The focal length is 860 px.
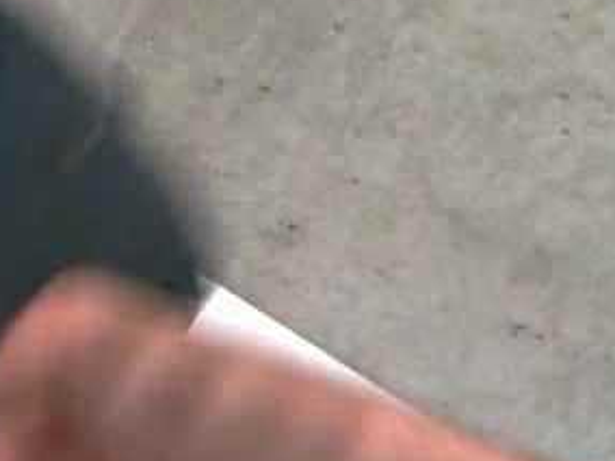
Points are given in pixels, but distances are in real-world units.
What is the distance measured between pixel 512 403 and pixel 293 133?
0.287 metres

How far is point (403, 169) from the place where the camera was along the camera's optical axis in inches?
27.35

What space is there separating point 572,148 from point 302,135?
8.44 inches

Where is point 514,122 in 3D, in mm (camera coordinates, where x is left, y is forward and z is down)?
(-162, 668, -85)

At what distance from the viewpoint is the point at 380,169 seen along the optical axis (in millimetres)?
699

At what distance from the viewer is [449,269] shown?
2.323ft

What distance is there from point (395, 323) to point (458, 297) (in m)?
0.057

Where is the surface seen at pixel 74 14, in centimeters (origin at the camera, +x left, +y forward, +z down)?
(20.1, 71.6, -18.6)

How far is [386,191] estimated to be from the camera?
2.303 feet

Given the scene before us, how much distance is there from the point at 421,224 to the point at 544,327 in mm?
129

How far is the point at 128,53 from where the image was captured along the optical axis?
2.347ft

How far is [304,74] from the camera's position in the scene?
0.691m

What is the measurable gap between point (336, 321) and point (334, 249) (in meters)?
0.063

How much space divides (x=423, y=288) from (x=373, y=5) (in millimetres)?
235

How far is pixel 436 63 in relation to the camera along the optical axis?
0.668m

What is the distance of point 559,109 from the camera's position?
2.159 ft

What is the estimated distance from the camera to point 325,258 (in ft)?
2.387

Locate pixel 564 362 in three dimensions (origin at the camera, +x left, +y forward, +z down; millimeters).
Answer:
(-206, 709, 105)
